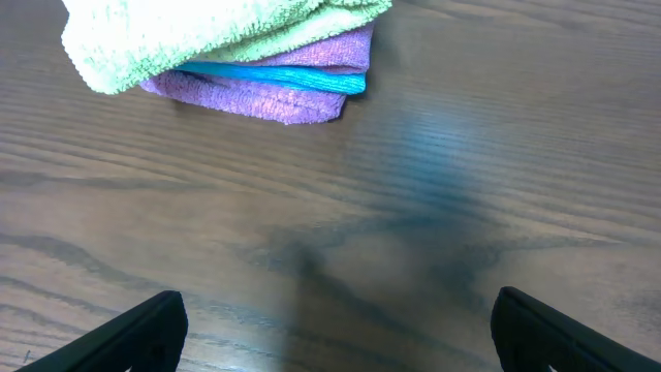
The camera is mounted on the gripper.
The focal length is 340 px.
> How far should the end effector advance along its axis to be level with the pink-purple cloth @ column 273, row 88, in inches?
That'd be 6.5 inches.
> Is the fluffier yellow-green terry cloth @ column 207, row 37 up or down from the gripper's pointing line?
Shift up.
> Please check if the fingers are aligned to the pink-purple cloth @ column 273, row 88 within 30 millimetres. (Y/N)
N
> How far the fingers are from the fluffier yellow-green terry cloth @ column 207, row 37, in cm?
I'd put it at 13.9 centimetres.
